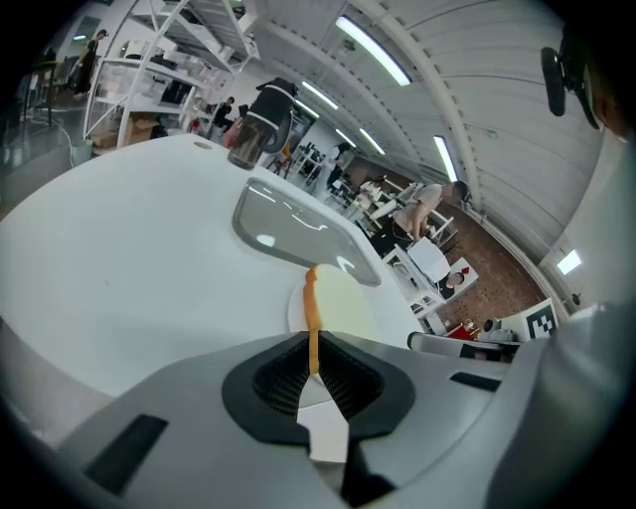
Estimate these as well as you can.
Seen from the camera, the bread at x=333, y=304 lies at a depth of 6.3 in.
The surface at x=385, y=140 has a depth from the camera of 153.2 in.
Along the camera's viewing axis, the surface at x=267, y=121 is 11.2 in out.
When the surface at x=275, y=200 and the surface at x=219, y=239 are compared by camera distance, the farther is the surface at x=275, y=200.
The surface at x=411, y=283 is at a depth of 64.5 in.
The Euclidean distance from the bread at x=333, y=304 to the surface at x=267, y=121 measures 16.6 in.
